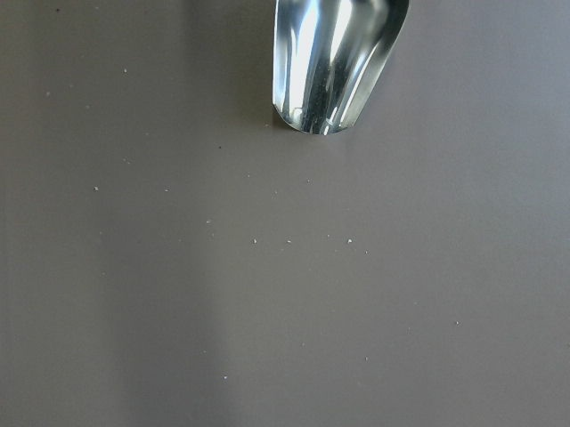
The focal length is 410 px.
What's the range from the camera to the surface at x=259, y=20, in centimeters? Return JSON.
=> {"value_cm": 33.6}
Can you estimate how far the surface at x=176, y=277 is from the surface at x=539, y=227, in centimeters? Return JSON.
=> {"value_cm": 31.8}
I'm checking: the surface at x=539, y=227 further than 30cm from the camera? Return JSON.
=> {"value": true}
the depth at the surface at x=320, y=253, in centimeters? Return JSON.
=> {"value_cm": 35.4}
